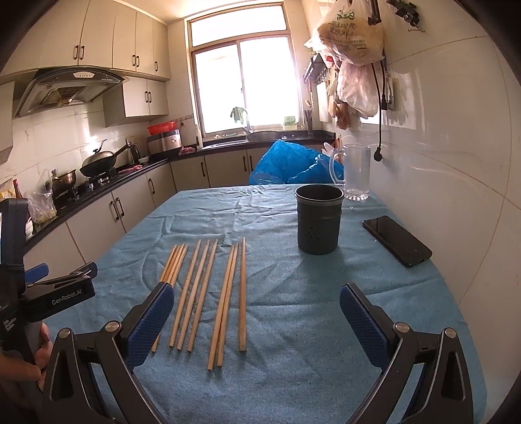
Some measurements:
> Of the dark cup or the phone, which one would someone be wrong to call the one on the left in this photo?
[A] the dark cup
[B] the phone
B
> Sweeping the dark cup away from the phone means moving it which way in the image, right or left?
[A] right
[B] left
B
